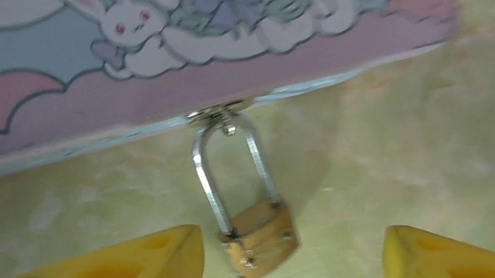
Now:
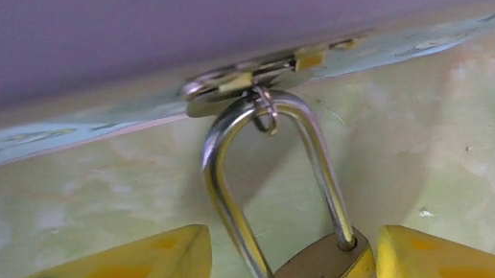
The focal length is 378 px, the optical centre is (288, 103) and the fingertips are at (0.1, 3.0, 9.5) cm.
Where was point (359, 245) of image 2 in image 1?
[281, 202]
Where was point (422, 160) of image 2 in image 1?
[325, 155]
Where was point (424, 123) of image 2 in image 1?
[325, 131]
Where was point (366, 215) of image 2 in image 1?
[288, 189]
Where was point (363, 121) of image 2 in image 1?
[285, 130]
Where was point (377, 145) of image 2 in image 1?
[294, 145]
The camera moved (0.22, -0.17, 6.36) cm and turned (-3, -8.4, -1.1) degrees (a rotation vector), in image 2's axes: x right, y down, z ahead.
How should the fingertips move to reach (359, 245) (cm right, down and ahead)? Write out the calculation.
Match in image 1: (281, 202)
Lens distortion: small
Without the rotation = (281, 202) rotated by (3, 8.4, 1.1) degrees = (335, 182)
Parallax in y = 182 − 245 = -63 px
Pixels from centre = 182 − 103 = 79 px
Depth = (focal length × move down − pixels from centre × move ahead) / parallax = (378 × (-0.17) − 79 × 6.36) / (-63) = (-64.26 − 502.44) / (-63) = -566.7 / (-63) = 9.0 cm
Right of the camera = (x − centre x) × depth / focal length = (359 − 288) × 9.0 / 378 = 1.7 cm
Down from the camera = (y − centre y) × depth / focal length = (245 − 103) × 9.0 / 378 = 3.4 cm
From the fingertips = (right, down, depth) − fingertips = (1.7, 3.4, 9.0) − (0.1, 3.0, 9.5) = (1.6, 0.4, -0.5) cm
Between the fingers? yes
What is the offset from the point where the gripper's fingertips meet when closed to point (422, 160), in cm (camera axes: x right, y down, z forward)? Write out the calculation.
Match in image 1: (325, 155)
Lens distortion: small
Without the rotation = (325, 155) rotated by (3, 8.4, 1.1) degrees = (381, 137)
Parallax in x = 381 − 422 = -41 px
Pixels from centre = 381 − 288 = 93 px
Depth = (focal length × move right − pixels from centre × move ahead) / parallax = (378 × 0.22 − 93 × 6.36) / (-41) = (83.16 − 591.48) / (-41) = -508.32 / (-41) = 12.4 cm
Right of the camera = (x − centre x) × depth / focal length = (422 − 288) × 12.4 / 378 = 4.4 cm
Down from the camera = (y − centre y) × depth / focal length = (160 − 103) × 12.4 / 378 = 1.9 cm
From the fingertips = (right, down, depth) − fingertips = (4.4, 1.9, 12.4) − (0.1, 3.0, 9.5) = (4.3, -1.1, 2.9) cm
Between the fingers? no
